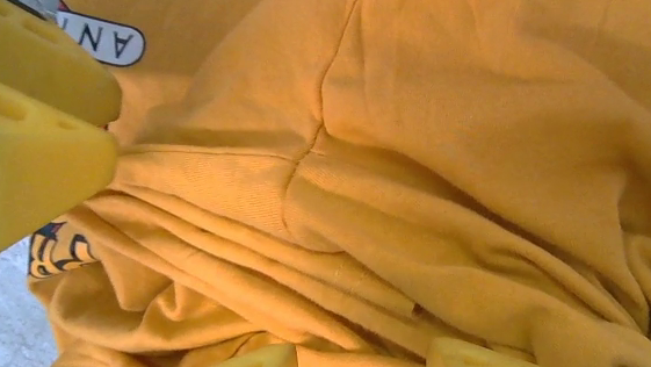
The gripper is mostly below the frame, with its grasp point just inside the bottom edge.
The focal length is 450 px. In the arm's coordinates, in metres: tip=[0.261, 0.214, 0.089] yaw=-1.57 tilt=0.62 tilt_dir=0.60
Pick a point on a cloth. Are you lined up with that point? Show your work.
Cloth: pixel (404, 129)
Where the gripper would land, going straight down: (410, 324)
Gap right in the picture ≈ 0.001 m
Gap up in the picture ≈ 0.053 m
Picture right, in the arm's axes = (cos(yaw), sin(yaw)) = (cos(-1.57), sin(-1.57)) = (0.001, -1.000)
Picture up, in the arm's axes = (-sin(yaw), cos(yaw)) = (1.000, 0.001)
Move = gap right * picture right + gap up * picture up = 0.001 * (0.001, -1.000) + 0.053 * (1.000, 0.001) = (0.053, -0.001) m
Goal = tip + move = (0.261, 0.214) + (0.053, -0.001) = (0.314, 0.213) m
Distance to move = sqrt(0.053^2 + (-0.001)^2) = 0.053 m
Lined up (within 0.02 m)? 0.053 >= 0.02, so no
